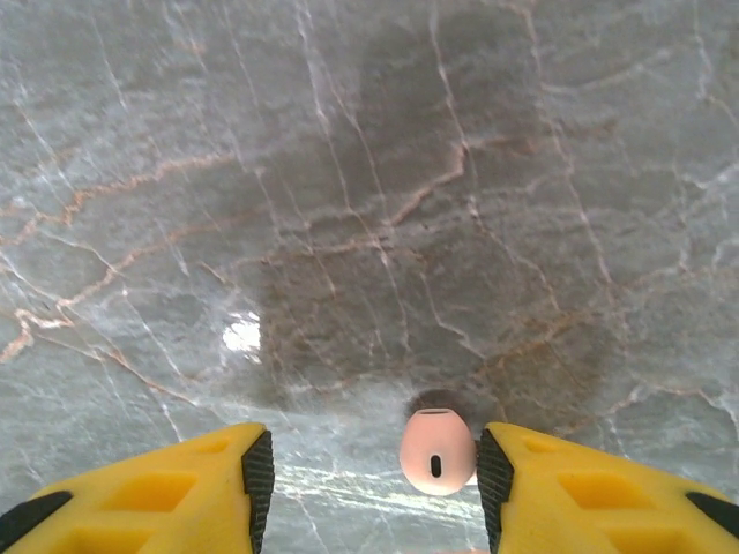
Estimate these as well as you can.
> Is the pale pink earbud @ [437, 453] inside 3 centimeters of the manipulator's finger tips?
Yes.
